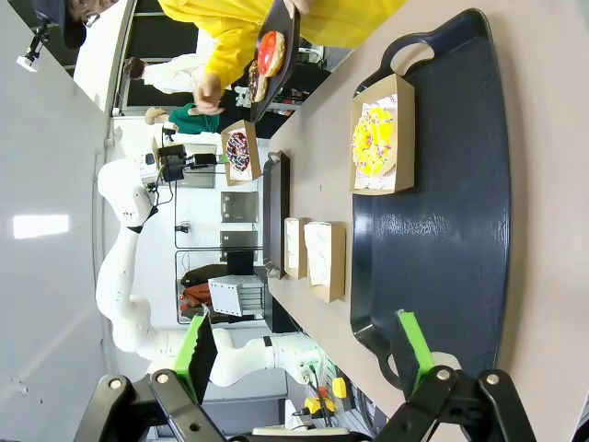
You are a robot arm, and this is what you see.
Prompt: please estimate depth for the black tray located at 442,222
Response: 0.34 m

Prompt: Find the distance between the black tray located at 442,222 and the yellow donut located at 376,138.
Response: 0.14 m

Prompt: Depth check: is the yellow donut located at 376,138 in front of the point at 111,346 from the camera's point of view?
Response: yes

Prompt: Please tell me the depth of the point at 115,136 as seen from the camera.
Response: 4.09 m

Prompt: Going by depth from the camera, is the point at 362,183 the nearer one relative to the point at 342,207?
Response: yes

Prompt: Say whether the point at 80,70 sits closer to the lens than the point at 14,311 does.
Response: no

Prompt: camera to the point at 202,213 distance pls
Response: 4.39 m

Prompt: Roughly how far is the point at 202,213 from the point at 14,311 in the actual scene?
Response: 2.82 m

